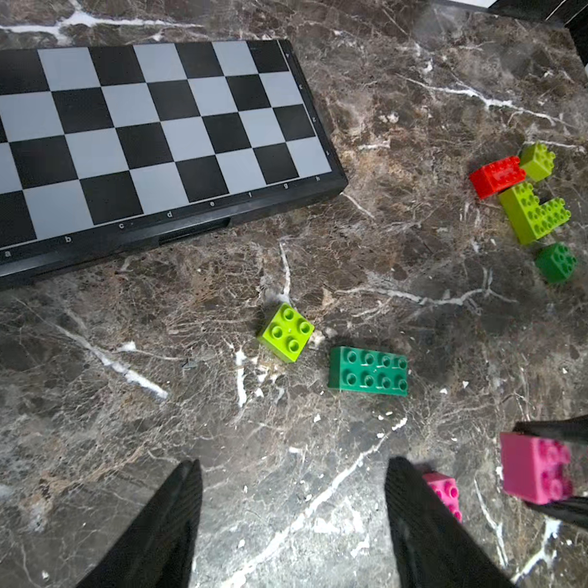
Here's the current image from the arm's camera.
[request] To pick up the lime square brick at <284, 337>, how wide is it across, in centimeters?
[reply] 3.2 cm
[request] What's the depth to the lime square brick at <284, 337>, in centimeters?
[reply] 25.0 cm
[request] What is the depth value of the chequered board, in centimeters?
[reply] 22.4 cm
